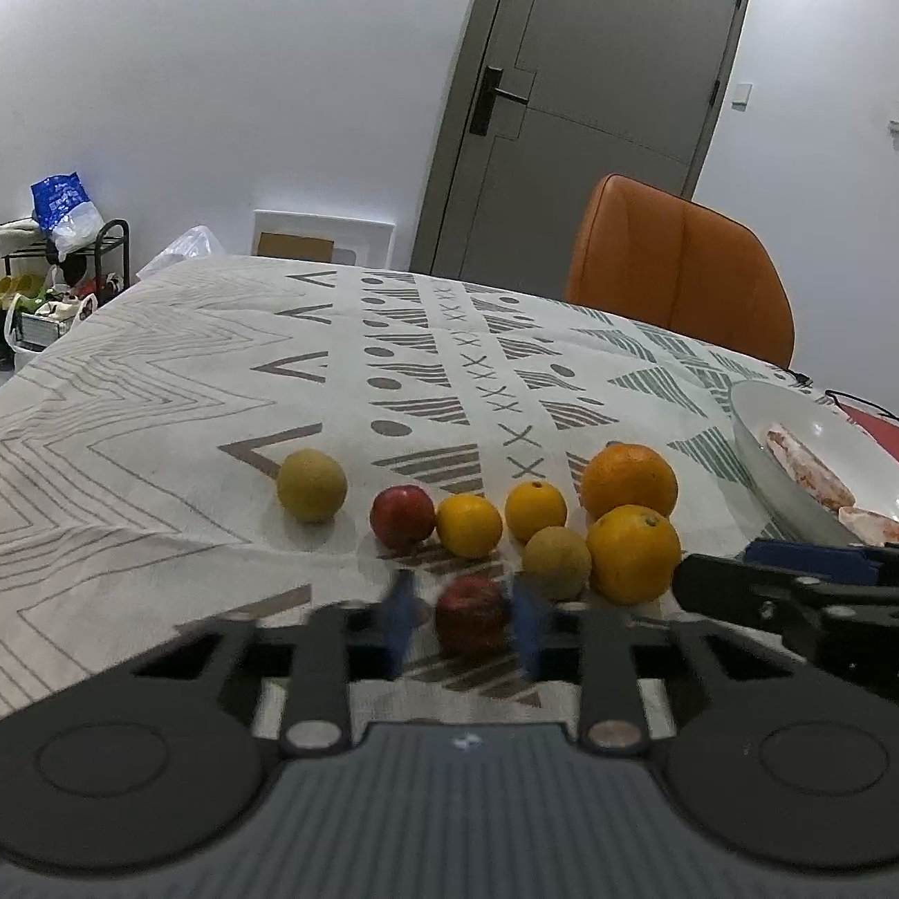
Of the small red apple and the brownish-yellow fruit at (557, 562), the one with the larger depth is the brownish-yellow fruit.
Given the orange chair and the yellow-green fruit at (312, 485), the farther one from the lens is the orange chair.
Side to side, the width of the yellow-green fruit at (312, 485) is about 1.1 in.
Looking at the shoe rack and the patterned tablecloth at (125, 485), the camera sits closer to the patterned tablecloth.
